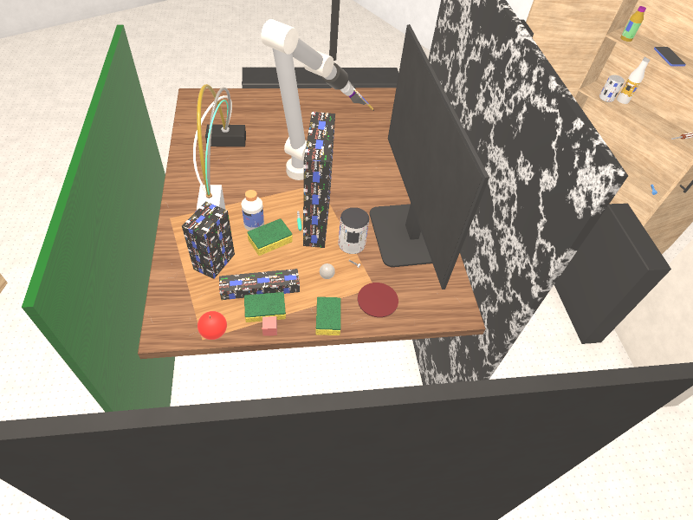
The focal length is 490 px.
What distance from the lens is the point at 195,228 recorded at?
1126mm

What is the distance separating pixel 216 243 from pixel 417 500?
2.328 ft

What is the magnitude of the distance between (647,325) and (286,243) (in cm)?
166.7

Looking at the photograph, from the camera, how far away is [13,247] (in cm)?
235.6

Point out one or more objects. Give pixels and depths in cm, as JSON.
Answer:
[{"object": "bottle", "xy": [252, 211], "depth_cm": 129.1}, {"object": "block", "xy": [269, 326], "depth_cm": 113.4}, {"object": "ball", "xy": [327, 271], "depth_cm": 124.0}, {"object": "box", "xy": [318, 178], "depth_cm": 114.0}]

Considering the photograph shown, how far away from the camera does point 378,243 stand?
134.6 centimetres

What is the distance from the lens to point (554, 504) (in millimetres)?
1810

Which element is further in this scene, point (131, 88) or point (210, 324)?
point (131, 88)

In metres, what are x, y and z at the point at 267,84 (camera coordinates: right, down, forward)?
(-0.415, -0.918, 2.582)

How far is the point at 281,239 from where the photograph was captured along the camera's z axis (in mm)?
1305

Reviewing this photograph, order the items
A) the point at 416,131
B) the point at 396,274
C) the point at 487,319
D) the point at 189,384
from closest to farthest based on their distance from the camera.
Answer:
the point at 416,131 → the point at 396,274 → the point at 487,319 → the point at 189,384

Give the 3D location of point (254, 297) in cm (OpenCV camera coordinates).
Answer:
(-22.1, 9.0, 118.5)

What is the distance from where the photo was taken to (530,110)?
1.093m

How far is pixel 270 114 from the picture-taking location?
5.536 ft

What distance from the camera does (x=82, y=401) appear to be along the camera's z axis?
1919 mm

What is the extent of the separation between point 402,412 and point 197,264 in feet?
2.648

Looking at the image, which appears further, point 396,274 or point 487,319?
point 487,319

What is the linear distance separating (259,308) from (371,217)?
1.429 ft
